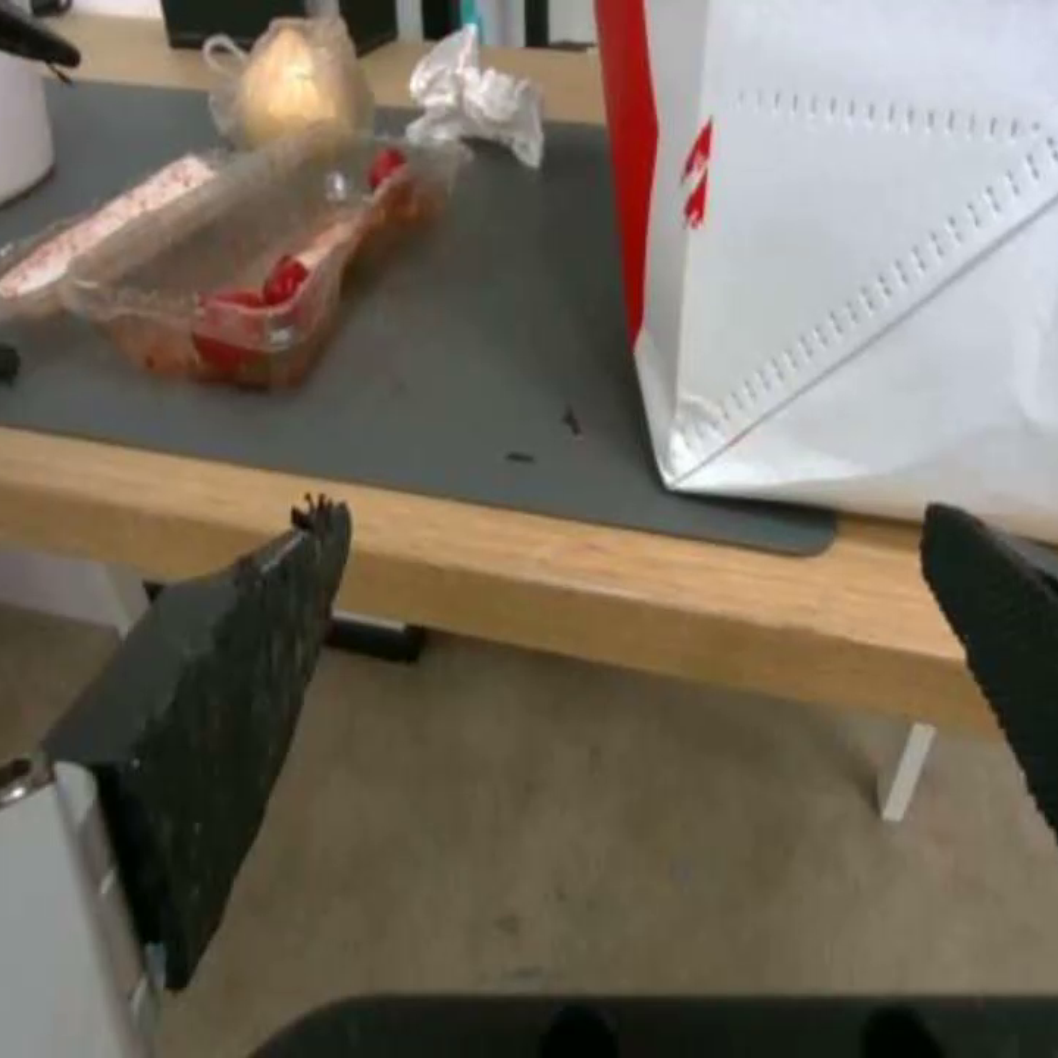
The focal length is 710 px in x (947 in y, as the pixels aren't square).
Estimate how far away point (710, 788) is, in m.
1.107
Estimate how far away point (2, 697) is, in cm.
115.3
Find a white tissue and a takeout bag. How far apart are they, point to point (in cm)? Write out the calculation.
White tissue: pixel (470, 100), depth: about 49.3 cm
Takeout bag: pixel (961, 247), depth: about 19.1 cm
Difference in the image plane: about 24.7 cm
Depth difference = 49.3 - 19.1 = 30.2 cm
Total distance = sqrt(difference in the image plane^2 + depth difference^2) = sqrt(24.7^2 + 30.2^2) = 39.0 cm
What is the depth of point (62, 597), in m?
1.288
